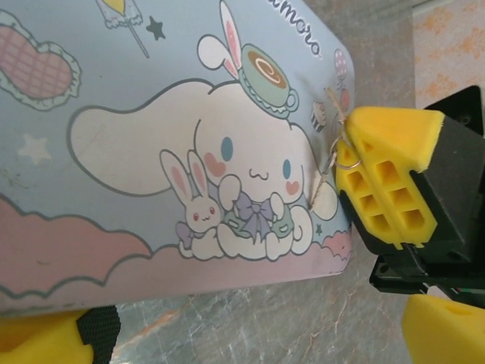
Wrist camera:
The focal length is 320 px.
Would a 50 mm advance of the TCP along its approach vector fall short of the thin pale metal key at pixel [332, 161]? yes
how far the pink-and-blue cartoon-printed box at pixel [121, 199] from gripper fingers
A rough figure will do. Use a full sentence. The Euclidean distance from the gripper fingertips to the pink-and-blue cartoon-printed box at pixel [121, 199] is 50 mm.
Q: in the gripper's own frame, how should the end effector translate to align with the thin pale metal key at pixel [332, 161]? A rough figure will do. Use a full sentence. The alignment correction needed for the thin pale metal key at pixel [332, 161] in the gripper frame is 34 mm right and 19 mm up.
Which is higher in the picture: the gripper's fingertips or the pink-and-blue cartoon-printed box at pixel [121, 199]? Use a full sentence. The pink-and-blue cartoon-printed box at pixel [121, 199] is higher in the picture.
